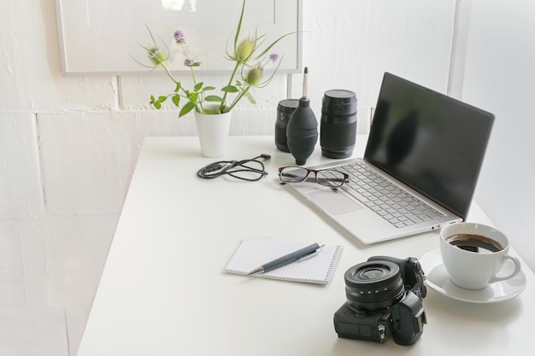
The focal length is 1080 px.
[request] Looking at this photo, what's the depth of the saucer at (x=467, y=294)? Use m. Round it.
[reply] 1.5 m.
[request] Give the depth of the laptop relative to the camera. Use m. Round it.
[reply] 1.9 m.
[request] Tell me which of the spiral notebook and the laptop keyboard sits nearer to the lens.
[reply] The spiral notebook.
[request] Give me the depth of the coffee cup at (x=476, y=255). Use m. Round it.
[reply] 1.5 m.
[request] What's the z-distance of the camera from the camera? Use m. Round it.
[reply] 1.4 m.
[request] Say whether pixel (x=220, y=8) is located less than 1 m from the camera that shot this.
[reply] No.
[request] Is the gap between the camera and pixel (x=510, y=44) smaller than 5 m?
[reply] Yes.
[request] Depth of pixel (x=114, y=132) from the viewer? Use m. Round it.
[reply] 2.2 m.
